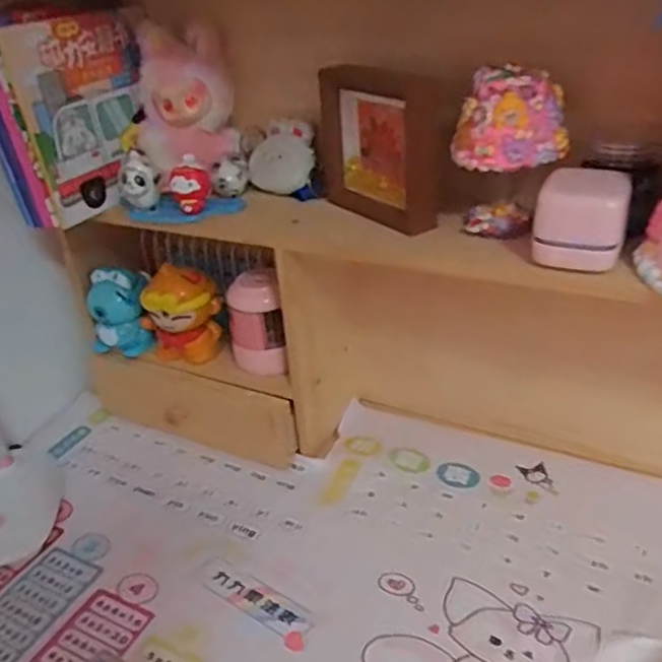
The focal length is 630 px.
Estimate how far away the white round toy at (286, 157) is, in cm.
62.2
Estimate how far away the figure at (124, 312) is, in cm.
70.9
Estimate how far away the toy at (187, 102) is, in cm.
61.9
